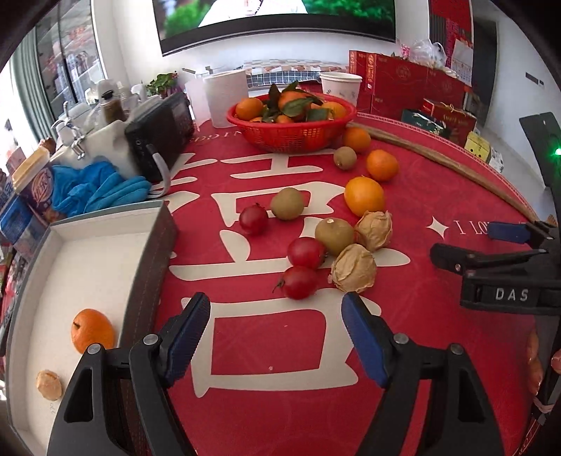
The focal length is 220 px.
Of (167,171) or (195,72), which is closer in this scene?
(167,171)

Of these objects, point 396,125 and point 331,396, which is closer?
point 331,396

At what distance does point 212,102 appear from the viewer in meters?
0.30

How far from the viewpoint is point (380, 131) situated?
276 mm

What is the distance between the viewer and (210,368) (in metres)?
0.11

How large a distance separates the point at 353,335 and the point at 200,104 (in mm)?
392

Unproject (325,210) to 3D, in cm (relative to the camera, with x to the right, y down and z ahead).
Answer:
(4.4, -2.6, 18.4)

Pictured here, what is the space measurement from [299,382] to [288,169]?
0.664 feet

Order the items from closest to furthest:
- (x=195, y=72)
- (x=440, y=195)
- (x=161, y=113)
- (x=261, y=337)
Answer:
(x=261, y=337)
(x=440, y=195)
(x=161, y=113)
(x=195, y=72)

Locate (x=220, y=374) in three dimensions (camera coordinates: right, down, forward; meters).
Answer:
(-0.032, 0.080, 0.107)

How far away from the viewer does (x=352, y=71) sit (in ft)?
3.44

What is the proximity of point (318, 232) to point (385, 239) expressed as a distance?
0.05 m

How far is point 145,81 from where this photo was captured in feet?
4.12

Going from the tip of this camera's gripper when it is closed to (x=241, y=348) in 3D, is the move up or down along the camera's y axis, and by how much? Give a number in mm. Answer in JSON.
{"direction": "down", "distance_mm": 31}

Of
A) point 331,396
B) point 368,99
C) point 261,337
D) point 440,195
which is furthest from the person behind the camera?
point 368,99

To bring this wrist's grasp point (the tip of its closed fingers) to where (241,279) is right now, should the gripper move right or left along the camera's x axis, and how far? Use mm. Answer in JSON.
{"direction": "left", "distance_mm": 23}

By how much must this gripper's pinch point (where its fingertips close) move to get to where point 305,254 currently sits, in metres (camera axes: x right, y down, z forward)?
(0.020, -0.026, 0.005)

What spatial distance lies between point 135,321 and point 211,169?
0.643ft

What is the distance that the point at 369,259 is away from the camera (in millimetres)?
120

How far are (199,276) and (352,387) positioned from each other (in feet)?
0.42

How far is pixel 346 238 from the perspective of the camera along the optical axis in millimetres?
138

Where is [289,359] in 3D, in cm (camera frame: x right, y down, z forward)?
(0.9, 6.9, 11.1)

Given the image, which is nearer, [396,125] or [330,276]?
[330,276]

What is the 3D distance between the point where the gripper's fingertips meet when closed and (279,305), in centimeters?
0.8

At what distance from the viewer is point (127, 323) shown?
0.325 ft

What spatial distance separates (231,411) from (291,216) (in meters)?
0.14

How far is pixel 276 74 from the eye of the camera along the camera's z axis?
43.65 inches
